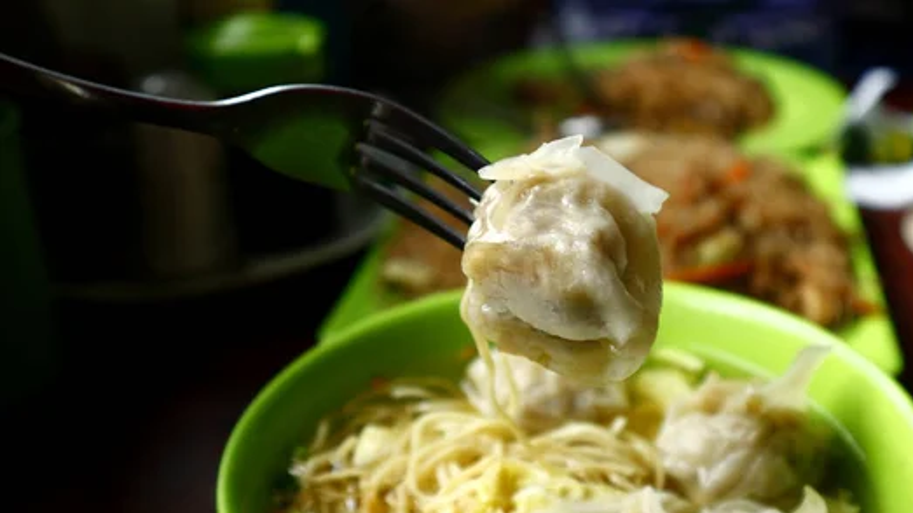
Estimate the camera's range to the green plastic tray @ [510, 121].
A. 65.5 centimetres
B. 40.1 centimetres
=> A.
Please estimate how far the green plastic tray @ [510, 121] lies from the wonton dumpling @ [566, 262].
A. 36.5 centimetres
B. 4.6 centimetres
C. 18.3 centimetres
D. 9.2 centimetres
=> A.
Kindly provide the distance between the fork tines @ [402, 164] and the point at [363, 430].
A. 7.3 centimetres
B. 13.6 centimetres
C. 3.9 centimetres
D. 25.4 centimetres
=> A.
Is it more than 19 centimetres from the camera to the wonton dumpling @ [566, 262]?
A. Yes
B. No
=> A.
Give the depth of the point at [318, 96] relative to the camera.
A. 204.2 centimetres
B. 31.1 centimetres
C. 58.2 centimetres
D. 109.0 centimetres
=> B.
